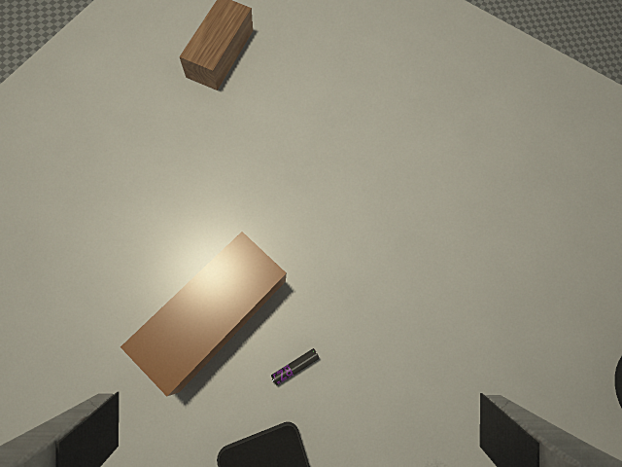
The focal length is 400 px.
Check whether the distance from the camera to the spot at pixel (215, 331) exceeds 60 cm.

No

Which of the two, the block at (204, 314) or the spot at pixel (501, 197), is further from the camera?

The spot at pixel (501, 197)

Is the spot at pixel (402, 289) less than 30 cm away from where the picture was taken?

No

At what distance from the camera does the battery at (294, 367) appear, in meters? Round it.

0.34 m

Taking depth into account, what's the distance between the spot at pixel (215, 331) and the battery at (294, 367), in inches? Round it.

3 in

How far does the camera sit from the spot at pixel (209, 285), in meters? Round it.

0.33 m

